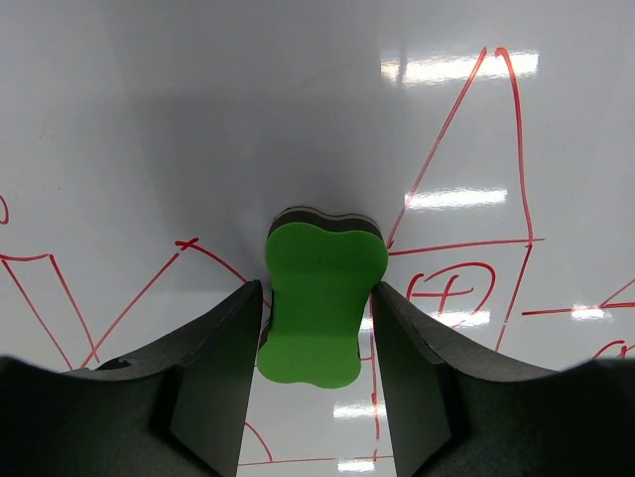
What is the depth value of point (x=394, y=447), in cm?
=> approximately 10.9 cm
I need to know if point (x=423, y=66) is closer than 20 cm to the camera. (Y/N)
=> Y
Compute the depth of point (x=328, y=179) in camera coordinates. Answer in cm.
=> approximately 13.0 cm
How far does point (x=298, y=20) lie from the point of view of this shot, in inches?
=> approximately 4.3 in
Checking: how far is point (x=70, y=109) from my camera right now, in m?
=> approximately 0.121 m
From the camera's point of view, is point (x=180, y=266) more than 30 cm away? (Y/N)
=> N
